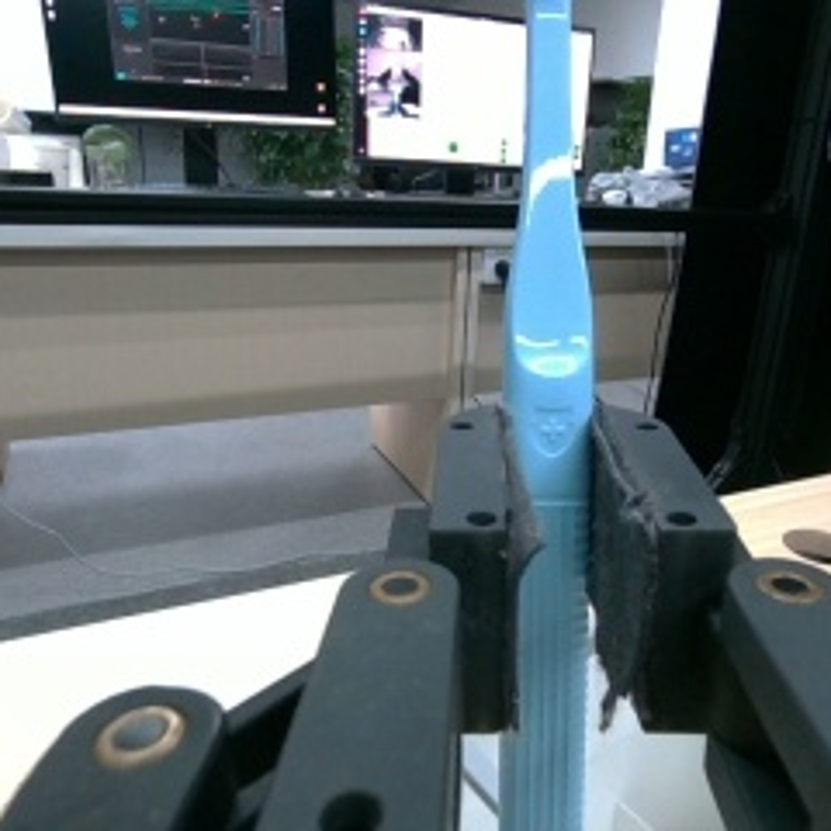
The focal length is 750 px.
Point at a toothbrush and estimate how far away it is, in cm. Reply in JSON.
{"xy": [545, 316], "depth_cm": 9.7}
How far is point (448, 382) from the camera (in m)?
1.647
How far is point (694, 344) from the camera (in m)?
1.455
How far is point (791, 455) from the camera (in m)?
1.472
